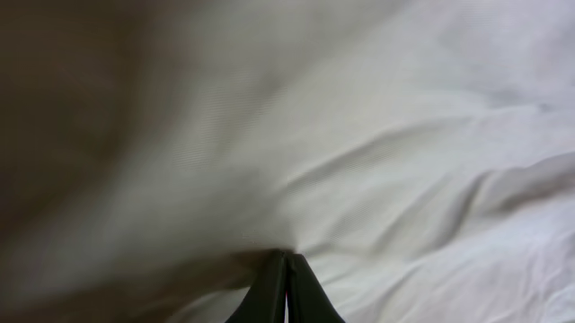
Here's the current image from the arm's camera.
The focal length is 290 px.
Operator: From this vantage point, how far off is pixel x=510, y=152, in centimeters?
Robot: 13.5 centimeters, roughly.
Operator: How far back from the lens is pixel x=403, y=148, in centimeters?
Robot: Maybe 11.2 centimeters.
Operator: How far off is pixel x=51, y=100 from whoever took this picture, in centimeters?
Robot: Estimated at 6.1 centimeters.
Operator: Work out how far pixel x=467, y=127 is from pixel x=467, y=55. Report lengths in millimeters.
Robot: Close to 30 millimeters.
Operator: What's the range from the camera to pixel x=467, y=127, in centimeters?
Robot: Estimated at 12.5 centimeters.
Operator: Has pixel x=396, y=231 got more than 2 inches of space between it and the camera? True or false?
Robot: True
